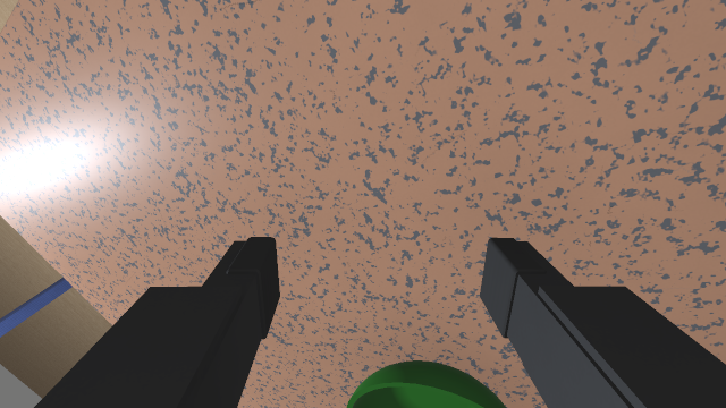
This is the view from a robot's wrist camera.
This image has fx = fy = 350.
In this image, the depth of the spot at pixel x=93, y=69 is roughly 163 millimeters.
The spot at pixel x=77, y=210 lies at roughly 224 millimeters from the camera.
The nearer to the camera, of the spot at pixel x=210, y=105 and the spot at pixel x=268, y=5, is the spot at pixel x=268, y=5.
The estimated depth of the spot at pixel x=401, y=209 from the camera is 150 millimeters.
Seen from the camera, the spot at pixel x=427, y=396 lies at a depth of 203 millimeters.
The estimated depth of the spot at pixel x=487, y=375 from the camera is 185 millimeters.
